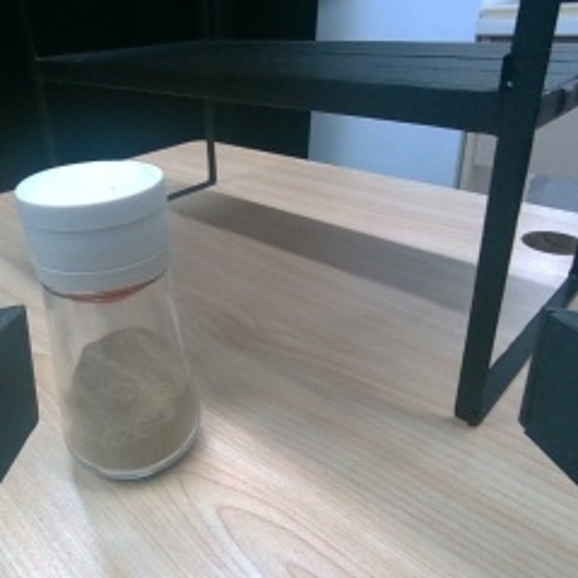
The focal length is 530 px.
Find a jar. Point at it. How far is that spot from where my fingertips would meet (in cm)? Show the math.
Where the fingertips would meet: at (271, 319), depth: about 11.2 cm
Jar: at (111, 321), depth: about 20.5 cm
Forward = object depth - fingertip depth = 20.5 - 11.2 = 9.3 cm
Right of the fingertips: about -5.5 cm
Down from the fingertips: about 0.6 cm
Straight-line distance = sqrt(forward^2 + right^2 + down^2) = sqrt(9.3^2 + (-5.5)^2 + 0.6^2) = 10.8 cm
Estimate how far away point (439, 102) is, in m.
0.212
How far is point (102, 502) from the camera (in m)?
0.238
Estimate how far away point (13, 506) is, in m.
0.238
